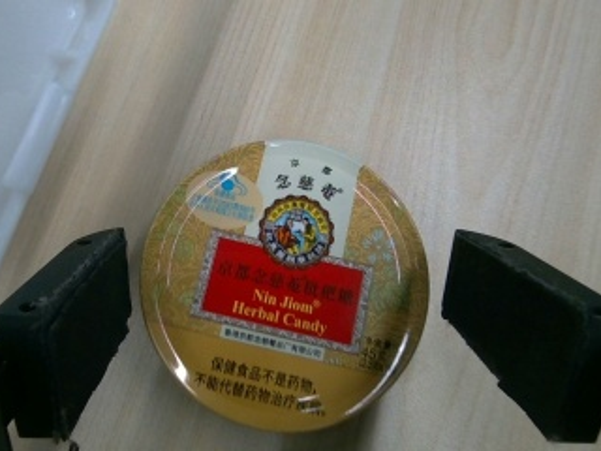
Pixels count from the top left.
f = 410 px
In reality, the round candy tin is 0.069 m wide.
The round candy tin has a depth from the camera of 0.100 m.
